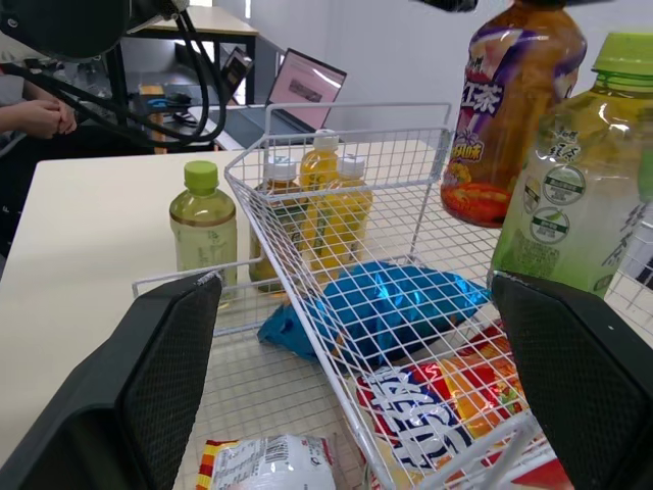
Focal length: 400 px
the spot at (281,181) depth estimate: 385 mm
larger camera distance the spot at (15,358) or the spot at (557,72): the spot at (15,358)
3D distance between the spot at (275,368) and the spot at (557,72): 302 mm
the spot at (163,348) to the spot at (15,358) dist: 378 mm
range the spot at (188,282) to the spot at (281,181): 310 mm
